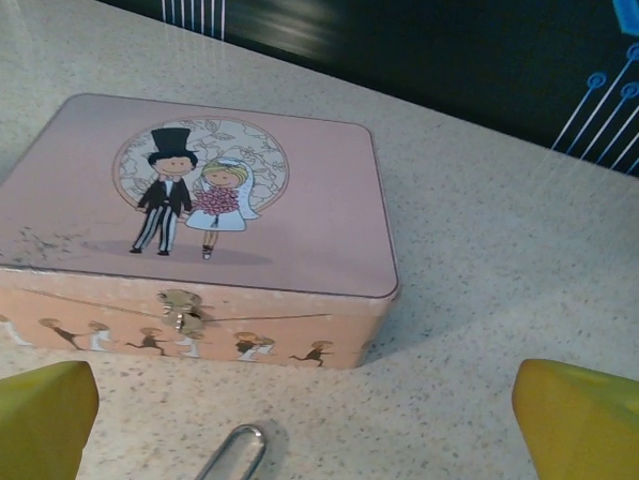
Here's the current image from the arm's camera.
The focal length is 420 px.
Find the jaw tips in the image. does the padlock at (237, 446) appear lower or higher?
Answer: lower
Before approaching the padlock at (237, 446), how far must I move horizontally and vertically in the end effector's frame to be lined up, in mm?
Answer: 38 mm to the left; 151 mm down
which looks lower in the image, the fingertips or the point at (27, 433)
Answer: the point at (27, 433)
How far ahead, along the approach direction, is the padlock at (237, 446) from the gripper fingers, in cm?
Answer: 9 cm
